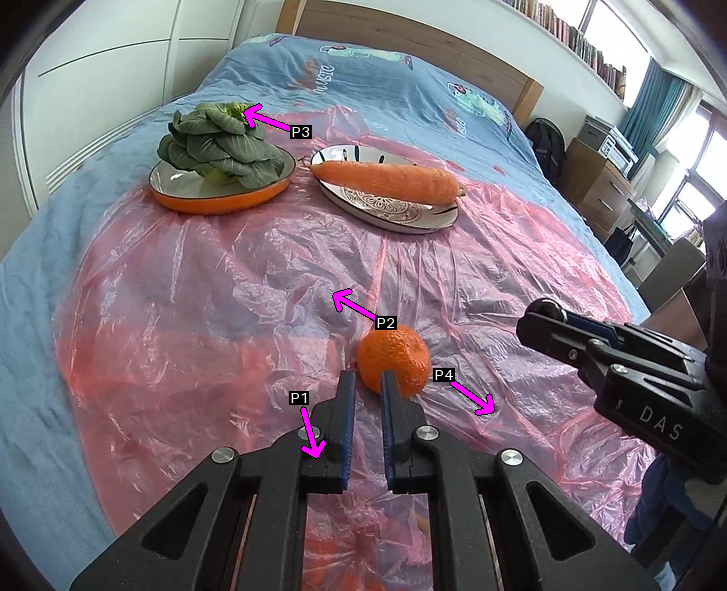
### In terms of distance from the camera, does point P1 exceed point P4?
Nope.

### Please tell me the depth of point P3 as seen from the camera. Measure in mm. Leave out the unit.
222

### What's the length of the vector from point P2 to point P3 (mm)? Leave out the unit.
224

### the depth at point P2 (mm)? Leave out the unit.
193

